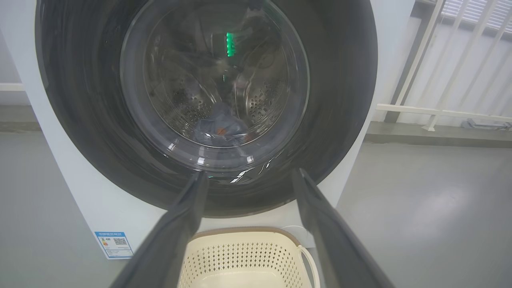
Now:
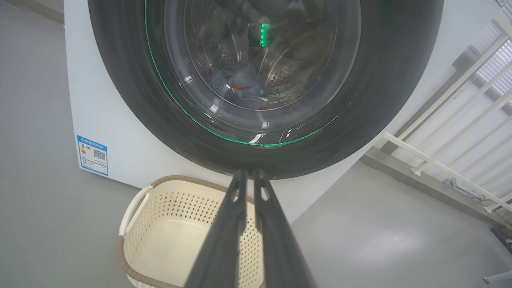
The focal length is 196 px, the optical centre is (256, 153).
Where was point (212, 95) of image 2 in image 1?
[197, 149]
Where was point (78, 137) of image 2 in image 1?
[96, 233]
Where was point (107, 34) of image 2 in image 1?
[83, 140]
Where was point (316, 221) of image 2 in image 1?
[350, 219]
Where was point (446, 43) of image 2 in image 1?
[389, 15]
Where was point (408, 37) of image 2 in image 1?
[348, 29]
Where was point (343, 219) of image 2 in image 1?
[376, 205]
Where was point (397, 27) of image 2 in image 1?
[334, 24]
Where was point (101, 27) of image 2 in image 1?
[76, 137]
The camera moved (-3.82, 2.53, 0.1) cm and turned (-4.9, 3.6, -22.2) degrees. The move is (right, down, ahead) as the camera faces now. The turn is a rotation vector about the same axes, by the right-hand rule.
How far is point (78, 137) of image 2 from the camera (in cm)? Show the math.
Same point in image 1: (96, 233)
Lens distortion: too large to triangulate
Estimated depth ~ 40.5 cm
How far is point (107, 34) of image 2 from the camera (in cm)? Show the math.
Same point in image 1: (83, 140)
Lens distortion: too large to triangulate
Estimated depth ~ 27.2 cm
